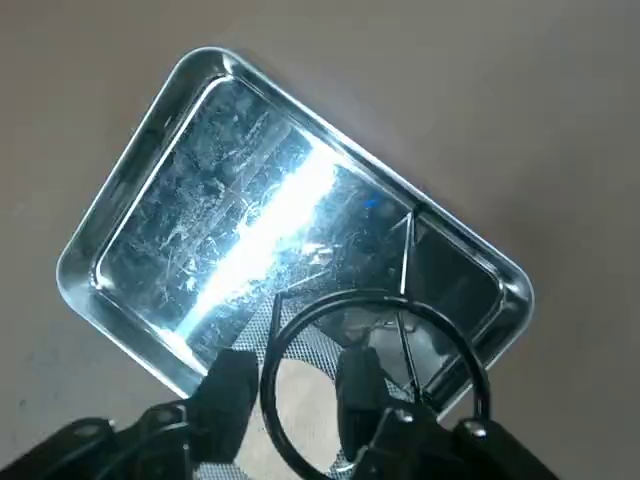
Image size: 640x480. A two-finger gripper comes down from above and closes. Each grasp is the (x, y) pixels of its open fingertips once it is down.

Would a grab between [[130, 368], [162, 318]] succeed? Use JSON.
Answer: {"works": true}

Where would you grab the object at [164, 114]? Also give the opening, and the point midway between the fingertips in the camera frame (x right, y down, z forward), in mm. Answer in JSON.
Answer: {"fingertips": [[118, 125], [176, 175]], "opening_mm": 54, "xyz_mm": [-120, -64, 263]}

